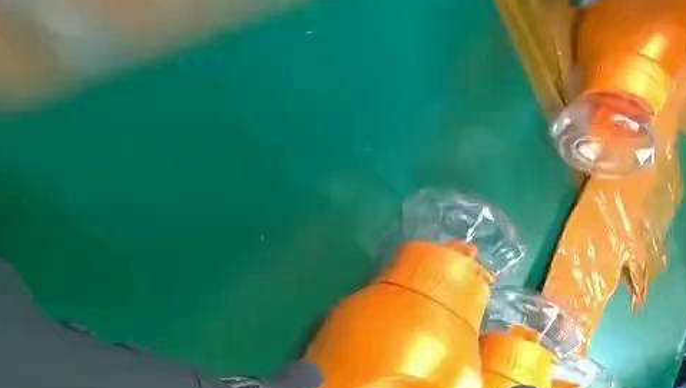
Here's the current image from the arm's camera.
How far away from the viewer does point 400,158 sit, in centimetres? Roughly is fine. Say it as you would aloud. Thirty-one centimetres.
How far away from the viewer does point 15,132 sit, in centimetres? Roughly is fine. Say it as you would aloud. Nineteen centimetres.
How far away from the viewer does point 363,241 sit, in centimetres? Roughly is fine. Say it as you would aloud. Thirty centimetres.
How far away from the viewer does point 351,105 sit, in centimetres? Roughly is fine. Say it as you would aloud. Twenty-eight centimetres.
